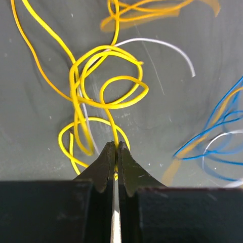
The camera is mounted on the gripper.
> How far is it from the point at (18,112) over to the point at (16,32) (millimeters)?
Estimated: 57 millimeters.
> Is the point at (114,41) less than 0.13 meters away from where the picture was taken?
nope
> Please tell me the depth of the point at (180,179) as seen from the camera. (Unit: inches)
Maybe 9.7 inches.
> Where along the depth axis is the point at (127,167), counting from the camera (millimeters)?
It's 94 millimeters away.
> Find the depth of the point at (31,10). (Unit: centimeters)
Approximately 13.5 centimeters.
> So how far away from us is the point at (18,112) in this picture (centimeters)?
Approximately 14.9 centimeters.
